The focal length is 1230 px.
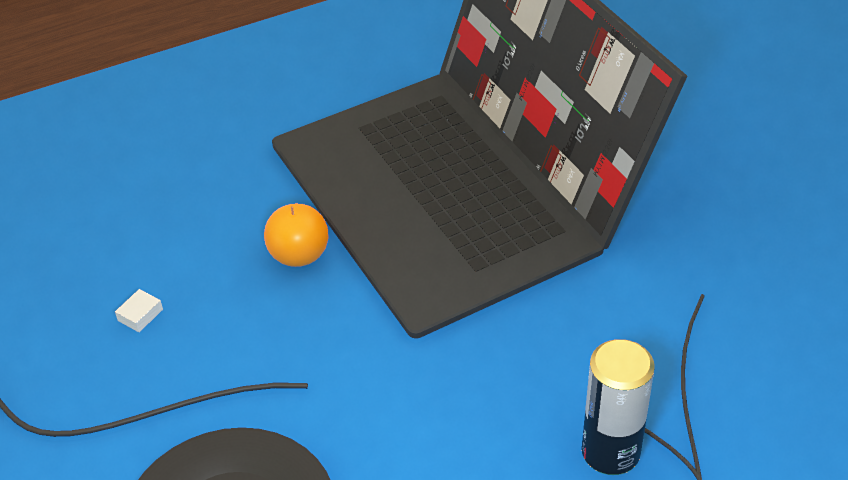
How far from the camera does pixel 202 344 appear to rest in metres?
1.221

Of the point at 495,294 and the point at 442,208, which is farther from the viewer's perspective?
the point at 442,208

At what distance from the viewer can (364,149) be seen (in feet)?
4.578

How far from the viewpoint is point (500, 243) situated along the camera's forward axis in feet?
4.213

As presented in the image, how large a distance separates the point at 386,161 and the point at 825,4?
0.628 m

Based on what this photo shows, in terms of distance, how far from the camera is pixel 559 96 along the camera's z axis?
130.7 cm

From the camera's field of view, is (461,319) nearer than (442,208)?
Yes

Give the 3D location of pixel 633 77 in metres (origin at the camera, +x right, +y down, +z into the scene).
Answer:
(0.207, -0.160, 1.211)

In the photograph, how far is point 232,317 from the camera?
48.97 inches

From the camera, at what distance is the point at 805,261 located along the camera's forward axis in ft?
4.163

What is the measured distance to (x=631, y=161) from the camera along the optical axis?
1.226m

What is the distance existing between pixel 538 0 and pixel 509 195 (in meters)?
0.212

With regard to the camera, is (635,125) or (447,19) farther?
(447,19)

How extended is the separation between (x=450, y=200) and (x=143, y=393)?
0.385 meters

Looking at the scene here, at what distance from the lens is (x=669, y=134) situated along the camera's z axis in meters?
1.413

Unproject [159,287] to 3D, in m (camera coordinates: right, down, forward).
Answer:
(-0.275, 0.049, 1.276)

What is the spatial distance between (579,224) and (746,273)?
178 millimetres
